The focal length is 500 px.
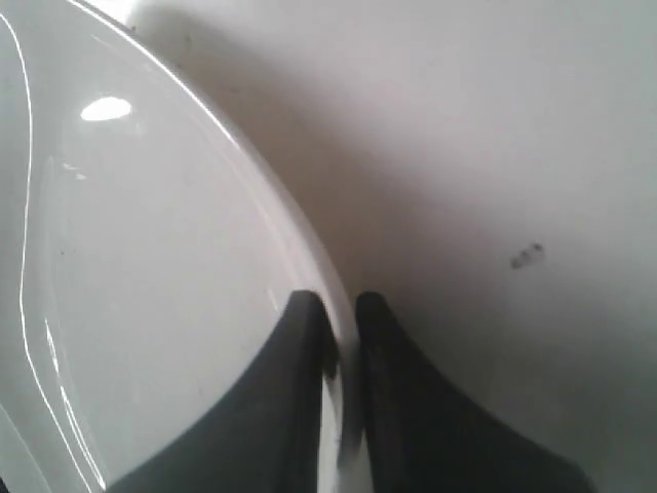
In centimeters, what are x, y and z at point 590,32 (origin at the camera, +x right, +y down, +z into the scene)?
(5.0, -3.6, 9.6)

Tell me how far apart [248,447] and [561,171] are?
7.7 cm

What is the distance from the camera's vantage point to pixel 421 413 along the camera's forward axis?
0.077 metres

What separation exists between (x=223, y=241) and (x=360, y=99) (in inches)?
2.44

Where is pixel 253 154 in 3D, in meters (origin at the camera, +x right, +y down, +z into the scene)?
(-0.022, -0.021, 0.152)

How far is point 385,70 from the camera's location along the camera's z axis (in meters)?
0.126

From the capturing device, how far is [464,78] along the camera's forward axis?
0.113 metres

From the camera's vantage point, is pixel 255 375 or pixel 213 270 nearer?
pixel 255 375

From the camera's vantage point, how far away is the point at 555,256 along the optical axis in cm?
10.3

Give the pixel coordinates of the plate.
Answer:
[124,267]

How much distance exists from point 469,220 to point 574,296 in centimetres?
2.6

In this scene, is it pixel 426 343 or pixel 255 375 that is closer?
pixel 255 375

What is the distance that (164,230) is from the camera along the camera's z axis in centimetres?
17.3

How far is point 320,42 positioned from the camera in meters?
0.138

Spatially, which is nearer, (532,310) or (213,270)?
(532,310)

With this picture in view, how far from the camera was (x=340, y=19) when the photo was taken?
0.133 m

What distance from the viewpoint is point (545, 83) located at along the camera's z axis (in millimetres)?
102

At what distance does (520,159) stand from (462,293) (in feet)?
0.104
